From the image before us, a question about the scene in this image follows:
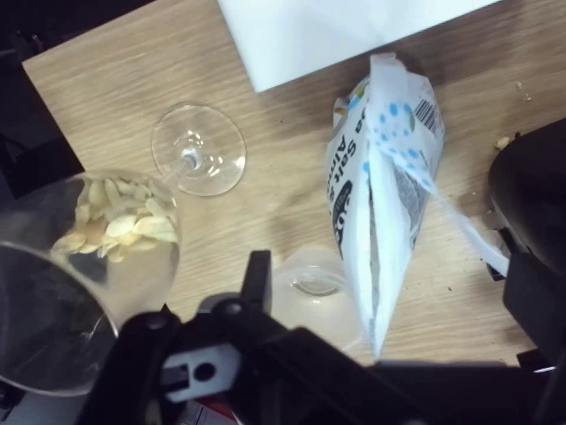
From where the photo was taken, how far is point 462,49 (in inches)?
11.59

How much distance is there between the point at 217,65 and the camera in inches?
12.74

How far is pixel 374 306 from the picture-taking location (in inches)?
7.27

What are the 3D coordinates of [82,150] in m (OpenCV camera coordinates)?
(-0.164, -0.051, 0.369)

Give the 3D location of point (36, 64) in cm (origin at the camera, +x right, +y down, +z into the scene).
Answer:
(-18.5, -11.2, 34.2)

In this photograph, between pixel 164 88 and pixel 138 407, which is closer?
pixel 138 407

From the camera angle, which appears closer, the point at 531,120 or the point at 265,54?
the point at 265,54

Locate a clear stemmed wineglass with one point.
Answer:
(152, 285)

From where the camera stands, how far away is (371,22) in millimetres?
243

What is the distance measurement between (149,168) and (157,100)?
58 millimetres

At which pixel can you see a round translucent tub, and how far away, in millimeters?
(305, 303), 402 millimeters

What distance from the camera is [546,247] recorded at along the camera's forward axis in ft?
0.759

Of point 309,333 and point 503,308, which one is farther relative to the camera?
point 503,308

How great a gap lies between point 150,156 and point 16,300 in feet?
0.596

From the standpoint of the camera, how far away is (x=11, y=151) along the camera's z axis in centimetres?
35.9

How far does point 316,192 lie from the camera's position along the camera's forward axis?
355 millimetres

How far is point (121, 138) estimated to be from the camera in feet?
1.178

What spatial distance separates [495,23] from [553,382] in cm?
27.9
